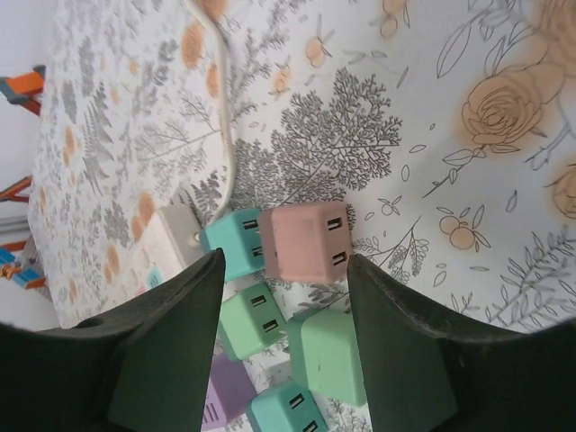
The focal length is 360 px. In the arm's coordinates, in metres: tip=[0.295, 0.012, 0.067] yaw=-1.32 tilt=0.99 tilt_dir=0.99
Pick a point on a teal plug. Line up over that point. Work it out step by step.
Teal plug: pixel (232, 247)
Where the gripper would land: (360, 236)
Offset right in the picture ≈ -0.076 m
Offset up in the picture ≈ -0.018 m
Picture right, in the arm's axes = (cos(yaw), sin(yaw)) = (cos(-1.32), sin(-1.32)) = (0.248, -0.969)
Picture up, in the arm's axes = (-sin(yaw), cos(yaw)) = (0.969, 0.248)
Move = offset right × picture right + offset up × picture up = -0.076 × (0.248, -0.969) + (-0.018) × (0.969, 0.248) = (-0.036, 0.069) m
New position = tip + move = (0.295, 0.012) + (-0.036, 0.069) = (0.259, 0.081) m
Length of the move = √((-0.036)² + 0.069²) = 0.078 m
Lined up to begin with (within 0.02 m)? 0.078 ≥ 0.02, so no
